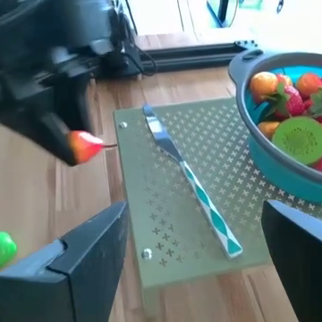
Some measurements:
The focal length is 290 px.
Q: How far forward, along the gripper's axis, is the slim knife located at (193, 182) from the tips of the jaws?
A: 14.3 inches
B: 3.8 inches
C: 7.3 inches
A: C: 7.3 inches
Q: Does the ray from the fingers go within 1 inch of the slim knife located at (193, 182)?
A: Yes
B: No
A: B: No
